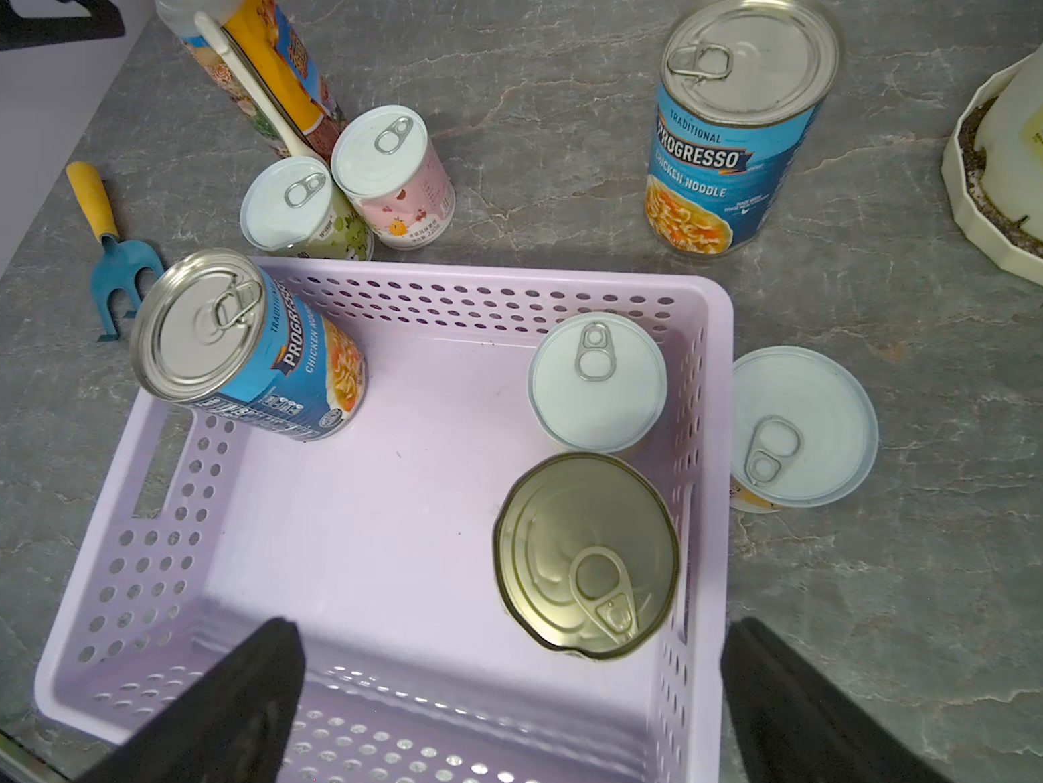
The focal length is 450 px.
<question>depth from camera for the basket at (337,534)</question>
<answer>31.4 cm.</answer>
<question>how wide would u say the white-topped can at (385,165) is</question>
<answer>6.7 cm.</answer>
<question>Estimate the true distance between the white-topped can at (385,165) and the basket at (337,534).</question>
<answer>24.3 cm.</answer>
